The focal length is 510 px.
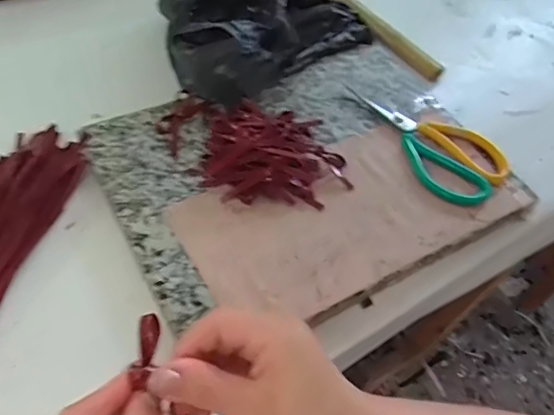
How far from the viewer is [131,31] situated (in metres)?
0.572

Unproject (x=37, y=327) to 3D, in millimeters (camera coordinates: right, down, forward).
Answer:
(-190, 95, 403)

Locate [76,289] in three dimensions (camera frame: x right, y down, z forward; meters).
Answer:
(-0.168, 0.069, 0.426)

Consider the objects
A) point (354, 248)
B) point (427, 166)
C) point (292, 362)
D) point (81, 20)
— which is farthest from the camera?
point (81, 20)

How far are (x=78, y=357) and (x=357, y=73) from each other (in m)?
0.423

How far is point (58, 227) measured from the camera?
453mm

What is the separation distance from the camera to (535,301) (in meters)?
1.317

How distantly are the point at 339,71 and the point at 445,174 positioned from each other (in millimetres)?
178

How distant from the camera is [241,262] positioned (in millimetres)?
426

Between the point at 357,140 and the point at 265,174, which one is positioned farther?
the point at 357,140

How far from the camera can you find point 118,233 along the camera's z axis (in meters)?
0.457

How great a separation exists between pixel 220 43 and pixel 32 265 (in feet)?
0.872

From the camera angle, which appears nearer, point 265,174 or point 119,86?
point 265,174

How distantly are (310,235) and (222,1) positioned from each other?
0.317 m

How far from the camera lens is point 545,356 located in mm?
1239

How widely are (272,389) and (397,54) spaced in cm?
51.2

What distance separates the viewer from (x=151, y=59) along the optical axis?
555mm

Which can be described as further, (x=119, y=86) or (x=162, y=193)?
(x=119, y=86)

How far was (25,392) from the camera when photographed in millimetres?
378

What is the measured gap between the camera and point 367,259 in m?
0.444

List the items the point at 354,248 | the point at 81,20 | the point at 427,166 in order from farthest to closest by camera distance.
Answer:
the point at 81,20
the point at 427,166
the point at 354,248

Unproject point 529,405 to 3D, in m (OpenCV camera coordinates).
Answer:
(0.582, 0.458, 1.173)

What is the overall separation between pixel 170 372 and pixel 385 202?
0.949 ft
